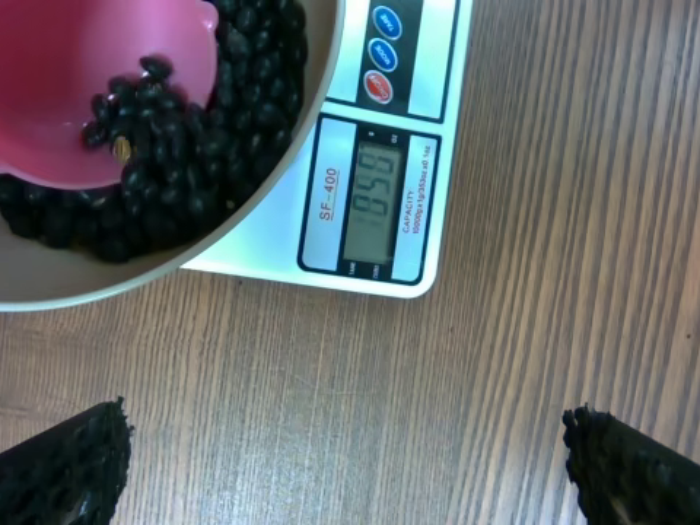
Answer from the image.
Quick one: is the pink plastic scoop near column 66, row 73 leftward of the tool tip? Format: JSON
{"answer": true}
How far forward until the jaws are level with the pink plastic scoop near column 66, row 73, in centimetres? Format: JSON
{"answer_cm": 10.5}
